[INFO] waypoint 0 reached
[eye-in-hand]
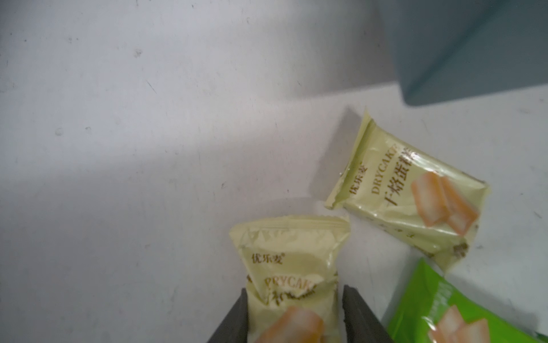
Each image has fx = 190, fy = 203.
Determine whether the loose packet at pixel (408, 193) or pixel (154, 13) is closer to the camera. The loose packet at pixel (408, 193)
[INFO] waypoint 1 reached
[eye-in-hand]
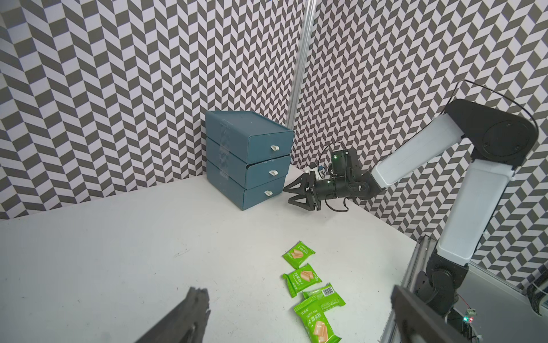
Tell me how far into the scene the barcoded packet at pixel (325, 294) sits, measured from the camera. About 42.1 cm
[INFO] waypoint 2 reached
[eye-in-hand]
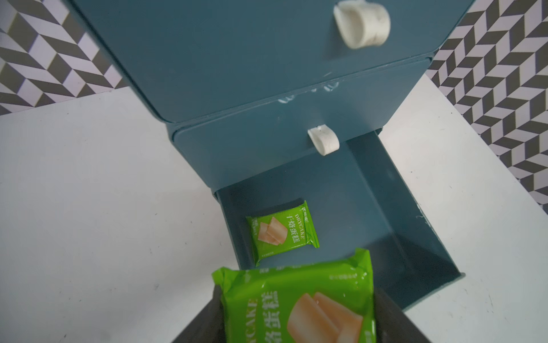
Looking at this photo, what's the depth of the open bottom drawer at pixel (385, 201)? About 24.9 cm
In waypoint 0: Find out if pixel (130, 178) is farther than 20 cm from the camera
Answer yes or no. No
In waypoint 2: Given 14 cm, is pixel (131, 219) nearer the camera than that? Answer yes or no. No
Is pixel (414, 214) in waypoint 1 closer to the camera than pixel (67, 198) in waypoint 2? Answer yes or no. No
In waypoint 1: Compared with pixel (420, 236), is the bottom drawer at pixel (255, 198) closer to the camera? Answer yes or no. Yes
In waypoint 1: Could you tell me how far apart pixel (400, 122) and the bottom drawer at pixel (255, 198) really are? About 56.0 cm
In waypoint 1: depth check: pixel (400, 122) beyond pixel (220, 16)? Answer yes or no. Yes
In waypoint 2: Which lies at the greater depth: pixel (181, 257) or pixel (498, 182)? Pixel (498, 182)
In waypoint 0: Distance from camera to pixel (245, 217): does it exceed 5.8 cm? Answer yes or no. Yes
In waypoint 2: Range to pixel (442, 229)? About 26.5 cm
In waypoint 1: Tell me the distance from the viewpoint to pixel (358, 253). About 55.9 cm
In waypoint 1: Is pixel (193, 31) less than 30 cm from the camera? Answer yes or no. No
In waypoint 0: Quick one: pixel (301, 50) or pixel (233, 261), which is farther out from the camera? Pixel (301, 50)
